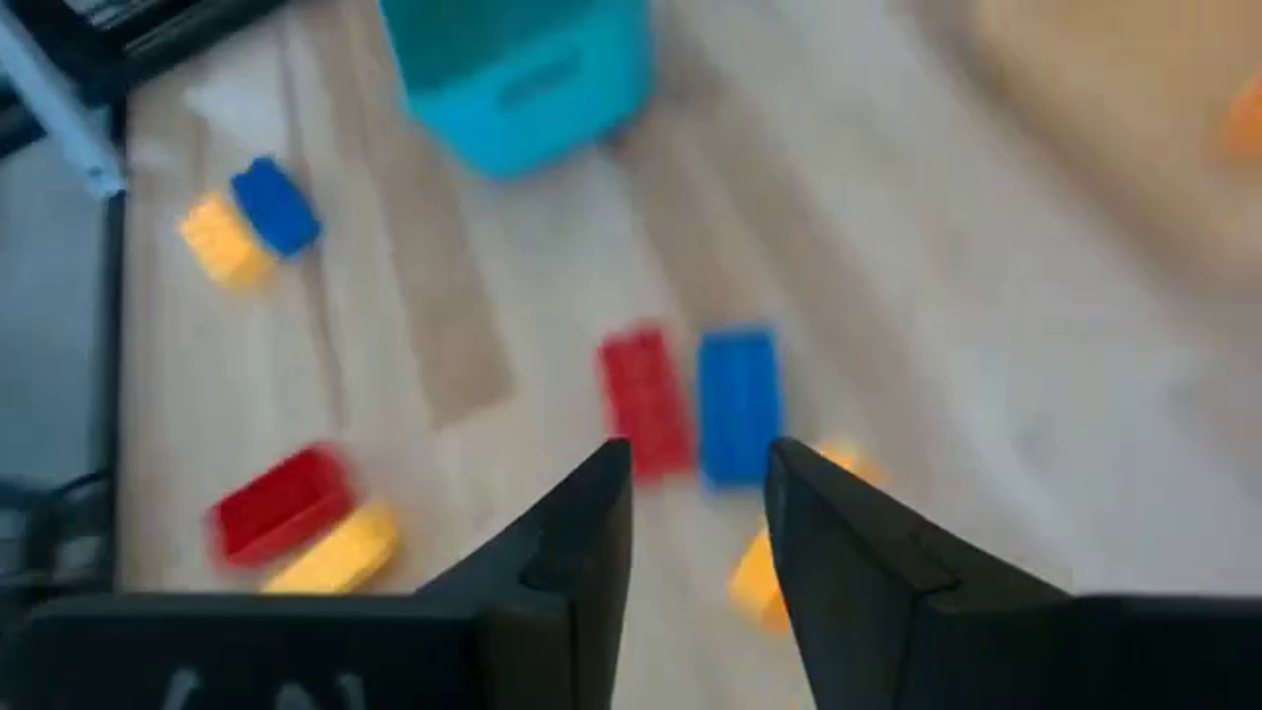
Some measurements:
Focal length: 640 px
Suppose the blue block at (738, 375) and the blue studded plastic brick at (273, 206) swapped positions. From the camera's view, which side of the blue block at (738, 375) would the blue studded plastic brick at (273, 206) sit on, right or left? right
Which sideways nudge to the blue block at (738, 375) is the risky one with the red block at (273, 513) nearby, right or left from the camera's view? left
Sliding the yellow block at (233, 257) straight sideways out of the frame, which way is the shorter trip, left or right? left
If a hook dragged the blue studded plastic brick at (273, 206) horizontally until it lined up with the picture's centre, would it move left or right? right
If a crop mistakenly cut the red block at (273, 513) out of the photo, which half was kept, right or left? right
